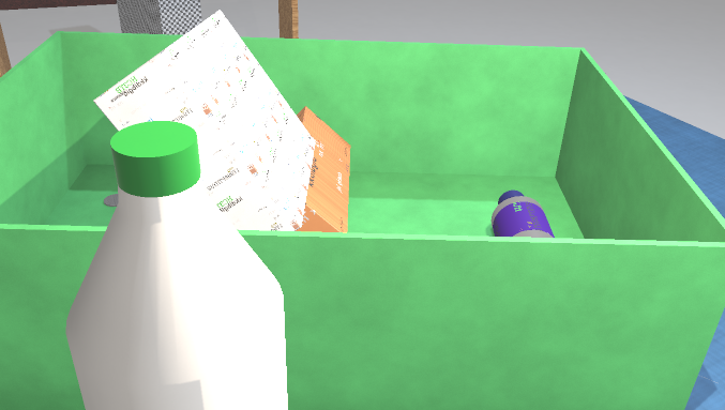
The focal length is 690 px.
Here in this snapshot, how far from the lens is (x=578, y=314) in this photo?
0.483 meters

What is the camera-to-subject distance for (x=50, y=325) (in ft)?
1.607

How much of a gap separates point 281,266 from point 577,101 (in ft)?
1.564

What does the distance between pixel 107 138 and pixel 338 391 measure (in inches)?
19.41

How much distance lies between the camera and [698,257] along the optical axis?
45.8 cm

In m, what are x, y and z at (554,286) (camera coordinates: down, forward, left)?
(0.055, 0.470, -0.131)

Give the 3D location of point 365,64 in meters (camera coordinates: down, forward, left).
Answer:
(-0.162, 0.800, -0.004)

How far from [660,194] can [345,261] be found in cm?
28.6

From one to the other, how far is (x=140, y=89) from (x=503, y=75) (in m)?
0.461

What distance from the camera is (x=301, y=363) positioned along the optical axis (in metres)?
0.508

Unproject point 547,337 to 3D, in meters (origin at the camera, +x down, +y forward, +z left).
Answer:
(0.095, 0.495, -0.133)

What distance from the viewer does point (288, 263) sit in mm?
461

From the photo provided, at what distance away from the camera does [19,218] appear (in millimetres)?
698

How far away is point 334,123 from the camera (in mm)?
839

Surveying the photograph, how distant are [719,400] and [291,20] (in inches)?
54.95

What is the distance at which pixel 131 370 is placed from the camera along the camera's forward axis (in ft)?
0.832

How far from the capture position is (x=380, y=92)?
0.818m
